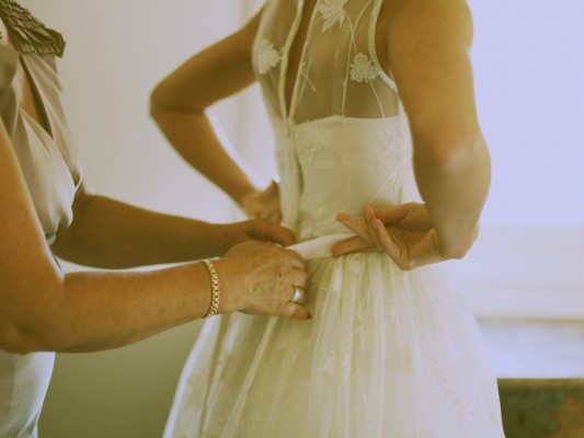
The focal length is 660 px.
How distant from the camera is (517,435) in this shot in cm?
128

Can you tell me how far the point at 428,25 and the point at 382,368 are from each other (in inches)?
16.6

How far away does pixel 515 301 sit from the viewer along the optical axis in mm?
1645

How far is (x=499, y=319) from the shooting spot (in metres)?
1.64

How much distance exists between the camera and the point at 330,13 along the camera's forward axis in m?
0.86

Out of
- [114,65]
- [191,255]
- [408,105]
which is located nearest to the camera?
[408,105]

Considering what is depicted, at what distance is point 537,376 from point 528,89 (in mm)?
763

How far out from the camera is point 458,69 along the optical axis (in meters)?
0.69

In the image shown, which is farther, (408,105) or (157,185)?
(157,185)

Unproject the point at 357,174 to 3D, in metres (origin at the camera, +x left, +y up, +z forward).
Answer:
(-0.09, 0.06, 0.90)

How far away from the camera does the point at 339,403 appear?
82 centimetres

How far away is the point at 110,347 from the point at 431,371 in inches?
16.1

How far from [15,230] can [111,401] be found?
94 centimetres

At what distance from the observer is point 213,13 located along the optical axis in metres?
1.44

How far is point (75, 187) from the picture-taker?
97 centimetres

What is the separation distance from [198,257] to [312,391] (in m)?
0.37

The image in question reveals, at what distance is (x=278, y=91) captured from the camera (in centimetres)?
94

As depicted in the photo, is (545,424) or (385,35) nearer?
(385,35)

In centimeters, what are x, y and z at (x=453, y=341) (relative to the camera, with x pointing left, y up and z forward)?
(-22, -17, 92)

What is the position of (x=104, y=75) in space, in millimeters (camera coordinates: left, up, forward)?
(406, 312, 1434)

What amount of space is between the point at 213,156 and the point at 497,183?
853mm

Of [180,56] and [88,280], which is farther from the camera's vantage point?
[180,56]

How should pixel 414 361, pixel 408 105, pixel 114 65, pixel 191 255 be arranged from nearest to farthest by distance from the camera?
1. pixel 408 105
2. pixel 414 361
3. pixel 191 255
4. pixel 114 65
